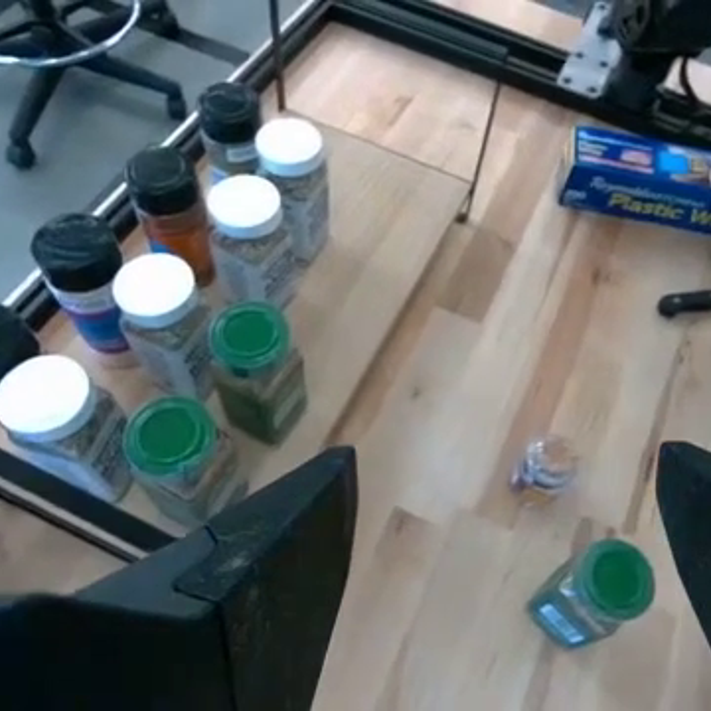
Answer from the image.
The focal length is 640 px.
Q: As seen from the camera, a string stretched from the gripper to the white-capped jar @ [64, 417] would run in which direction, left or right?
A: left
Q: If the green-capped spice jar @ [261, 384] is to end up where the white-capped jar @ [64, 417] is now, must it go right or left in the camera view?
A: left
